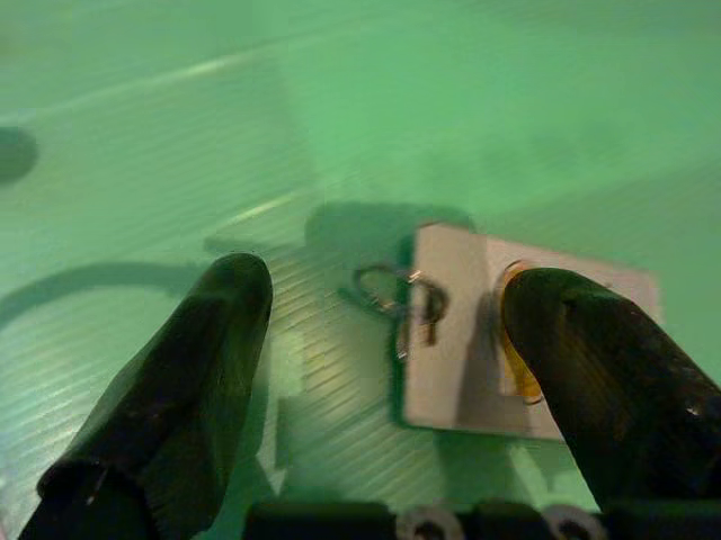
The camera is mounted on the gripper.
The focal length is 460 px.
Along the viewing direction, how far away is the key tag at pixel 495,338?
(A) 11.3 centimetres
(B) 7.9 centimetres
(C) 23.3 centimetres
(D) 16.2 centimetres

(A) 11.3 centimetres

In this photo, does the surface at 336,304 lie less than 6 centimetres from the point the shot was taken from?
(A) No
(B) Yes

(A) No

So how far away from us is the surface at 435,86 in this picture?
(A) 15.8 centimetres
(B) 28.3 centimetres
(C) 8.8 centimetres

(A) 15.8 centimetres

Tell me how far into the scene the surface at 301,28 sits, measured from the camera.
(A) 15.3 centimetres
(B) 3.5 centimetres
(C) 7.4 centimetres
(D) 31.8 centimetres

(A) 15.3 centimetres

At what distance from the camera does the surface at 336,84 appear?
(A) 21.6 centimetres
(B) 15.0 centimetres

(B) 15.0 centimetres

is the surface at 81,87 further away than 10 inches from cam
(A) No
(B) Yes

(A) No

